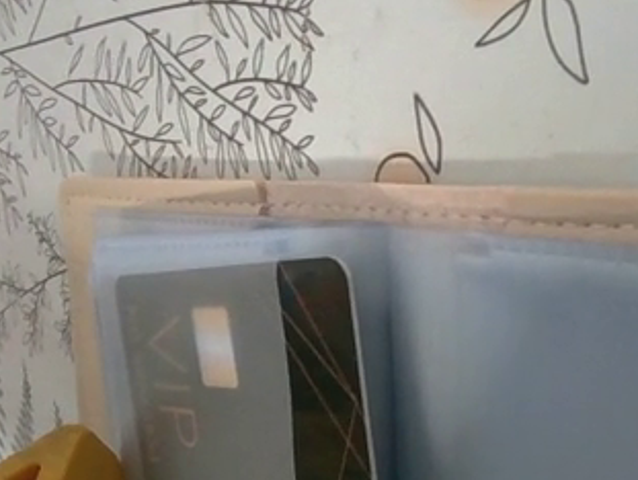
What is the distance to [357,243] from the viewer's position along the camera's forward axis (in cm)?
9.9

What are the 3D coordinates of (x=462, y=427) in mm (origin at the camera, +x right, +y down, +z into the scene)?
(17, 22, 92)

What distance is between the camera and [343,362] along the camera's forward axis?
9.6 cm

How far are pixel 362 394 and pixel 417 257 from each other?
1.8cm

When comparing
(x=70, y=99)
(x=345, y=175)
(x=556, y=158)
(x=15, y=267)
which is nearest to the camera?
(x=556, y=158)

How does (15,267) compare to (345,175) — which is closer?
(345,175)

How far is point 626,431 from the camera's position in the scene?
7.6 cm

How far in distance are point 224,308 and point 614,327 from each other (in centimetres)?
5.2

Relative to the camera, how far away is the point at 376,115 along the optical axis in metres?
0.101

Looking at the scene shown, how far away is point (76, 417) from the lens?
18.4 centimetres

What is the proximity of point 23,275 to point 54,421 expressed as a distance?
0.116 ft

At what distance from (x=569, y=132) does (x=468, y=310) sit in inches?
0.90

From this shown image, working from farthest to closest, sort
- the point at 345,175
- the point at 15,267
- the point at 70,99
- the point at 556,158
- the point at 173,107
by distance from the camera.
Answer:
the point at 15,267, the point at 70,99, the point at 173,107, the point at 345,175, the point at 556,158

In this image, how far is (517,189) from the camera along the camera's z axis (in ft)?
0.282

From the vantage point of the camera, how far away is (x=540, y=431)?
0.084m

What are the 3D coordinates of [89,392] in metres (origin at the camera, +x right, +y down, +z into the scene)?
(-0.049, 0.033, 0.175)

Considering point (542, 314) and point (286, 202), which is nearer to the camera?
point (542, 314)

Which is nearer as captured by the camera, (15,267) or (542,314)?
(542,314)

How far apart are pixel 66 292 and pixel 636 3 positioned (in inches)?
5.41

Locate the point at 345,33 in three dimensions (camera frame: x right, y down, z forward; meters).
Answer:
(0.004, -0.026, 0.104)

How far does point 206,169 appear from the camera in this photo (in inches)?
5.18

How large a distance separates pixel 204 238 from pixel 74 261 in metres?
0.067

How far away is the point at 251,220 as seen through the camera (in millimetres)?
119
